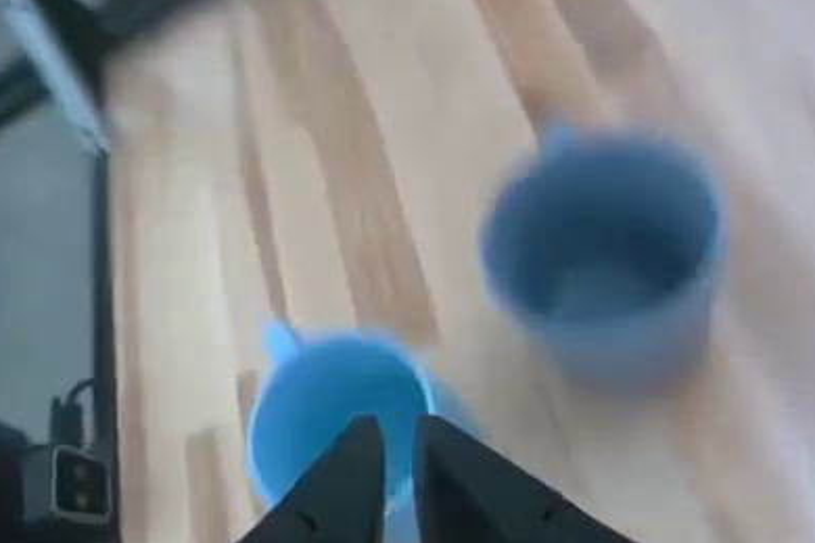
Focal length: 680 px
- If a curtain were drawn across the photo starting from the right edge, would the handle @ 283,341 be hidden before the centre is? Answer in JSON.
- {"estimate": "no"}
- Would taping a card over the right half of the image leave the handle @ 283,341 mostly uncovered? Answer in JSON.
- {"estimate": "yes"}
